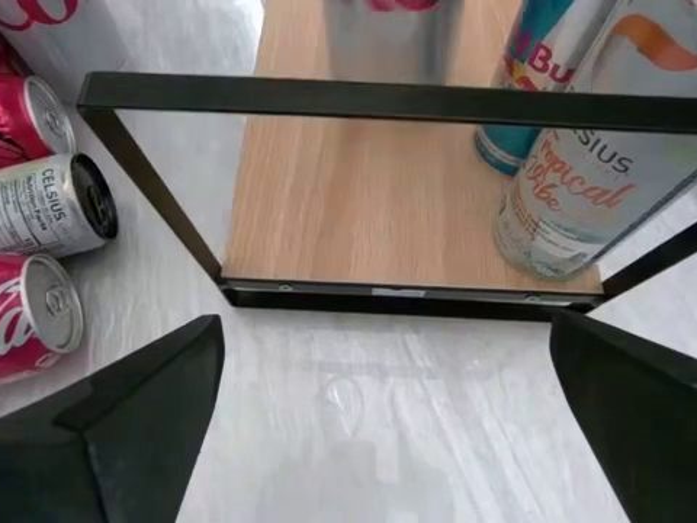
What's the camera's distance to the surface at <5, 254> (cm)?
23.8 cm

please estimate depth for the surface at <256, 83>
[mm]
120 mm

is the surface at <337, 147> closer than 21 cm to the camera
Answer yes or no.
No

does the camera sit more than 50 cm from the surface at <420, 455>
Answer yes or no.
No

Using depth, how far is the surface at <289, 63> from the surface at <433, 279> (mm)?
169 mm

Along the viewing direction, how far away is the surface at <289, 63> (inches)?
11.9 in

